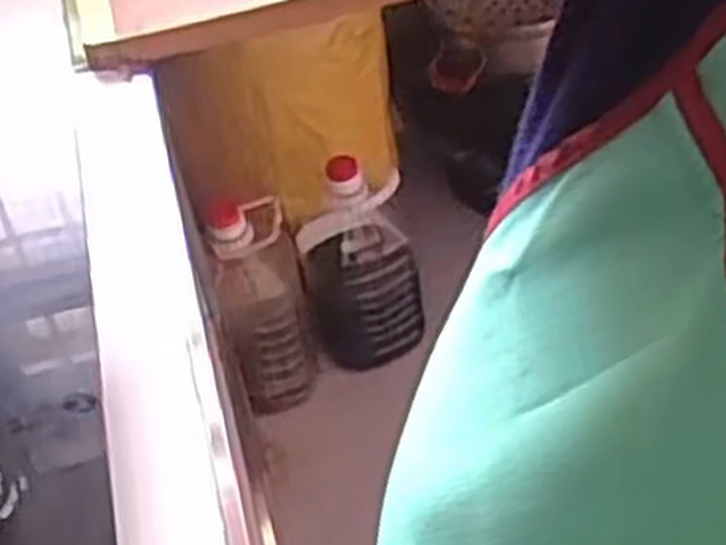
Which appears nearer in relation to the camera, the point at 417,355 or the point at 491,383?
the point at 491,383

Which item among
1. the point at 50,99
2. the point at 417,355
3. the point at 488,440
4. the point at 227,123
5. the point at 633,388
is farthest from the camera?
the point at 417,355

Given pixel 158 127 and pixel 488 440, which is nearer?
pixel 488 440

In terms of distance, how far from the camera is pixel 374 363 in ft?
5.48

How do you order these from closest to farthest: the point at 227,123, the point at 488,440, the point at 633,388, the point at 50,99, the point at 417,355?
the point at 633,388 < the point at 488,440 < the point at 50,99 < the point at 227,123 < the point at 417,355

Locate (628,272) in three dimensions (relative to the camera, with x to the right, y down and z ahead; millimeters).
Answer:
(51, 0, 223)

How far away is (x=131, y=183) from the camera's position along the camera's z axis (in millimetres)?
1129

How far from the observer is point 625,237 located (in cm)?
22.5

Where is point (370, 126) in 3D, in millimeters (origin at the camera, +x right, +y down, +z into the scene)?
(11, -197, 1570)

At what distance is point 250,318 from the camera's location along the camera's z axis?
5.032 ft

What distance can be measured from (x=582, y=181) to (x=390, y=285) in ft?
4.39

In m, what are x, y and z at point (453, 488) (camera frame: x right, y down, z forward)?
(0.020, 0.047, 0.251)

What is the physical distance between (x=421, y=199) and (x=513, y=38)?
294 millimetres

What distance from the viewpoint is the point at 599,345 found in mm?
226

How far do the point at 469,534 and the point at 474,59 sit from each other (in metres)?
1.36

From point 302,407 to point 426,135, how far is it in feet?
1.43

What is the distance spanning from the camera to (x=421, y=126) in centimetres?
170.7

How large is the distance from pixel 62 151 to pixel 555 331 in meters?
0.91

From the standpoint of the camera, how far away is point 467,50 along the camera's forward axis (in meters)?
1.55

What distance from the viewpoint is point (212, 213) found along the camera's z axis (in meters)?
1.49

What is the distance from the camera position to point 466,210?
5.494 ft

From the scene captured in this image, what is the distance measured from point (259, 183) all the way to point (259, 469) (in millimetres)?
379
